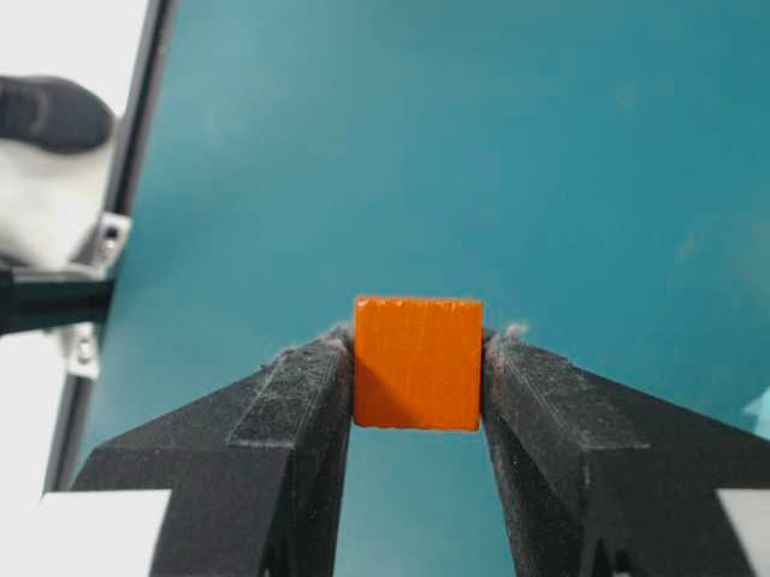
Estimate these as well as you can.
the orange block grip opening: 0.022 metres
